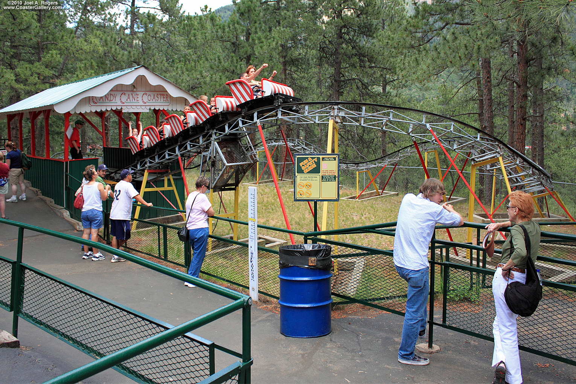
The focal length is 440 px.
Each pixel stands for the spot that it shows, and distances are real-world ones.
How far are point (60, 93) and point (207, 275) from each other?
10399 millimetres

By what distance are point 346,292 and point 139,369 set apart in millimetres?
3353

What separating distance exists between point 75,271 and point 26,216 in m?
5.48

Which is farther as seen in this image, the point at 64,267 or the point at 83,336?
the point at 64,267

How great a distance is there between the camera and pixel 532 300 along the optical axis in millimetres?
3828

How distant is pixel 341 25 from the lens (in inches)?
950

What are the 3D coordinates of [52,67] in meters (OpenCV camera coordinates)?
(-13.32, -7.05, 25.12)

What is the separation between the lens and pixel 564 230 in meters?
14.0

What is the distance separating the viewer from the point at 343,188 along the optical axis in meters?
24.9

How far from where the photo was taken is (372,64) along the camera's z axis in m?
26.2

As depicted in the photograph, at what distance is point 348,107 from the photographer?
27.8 metres

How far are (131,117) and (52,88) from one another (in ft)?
62.9

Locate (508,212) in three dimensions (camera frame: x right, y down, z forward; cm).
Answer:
(206, 19, 413)

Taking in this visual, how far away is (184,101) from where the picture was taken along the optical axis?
1439 cm

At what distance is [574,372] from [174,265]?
261 inches

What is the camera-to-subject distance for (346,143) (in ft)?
110

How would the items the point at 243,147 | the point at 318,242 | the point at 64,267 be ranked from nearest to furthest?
the point at 318,242
the point at 64,267
the point at 243,147

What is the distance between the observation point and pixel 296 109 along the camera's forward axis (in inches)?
402

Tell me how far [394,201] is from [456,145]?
7.31m

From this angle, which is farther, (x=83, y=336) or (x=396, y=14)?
(x=396, y=14)

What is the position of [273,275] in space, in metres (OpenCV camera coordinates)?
(-0.28, 1.65, 8.74)

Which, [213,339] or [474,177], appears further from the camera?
[474,177]

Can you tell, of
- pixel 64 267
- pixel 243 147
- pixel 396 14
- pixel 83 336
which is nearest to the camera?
pixel 83 336
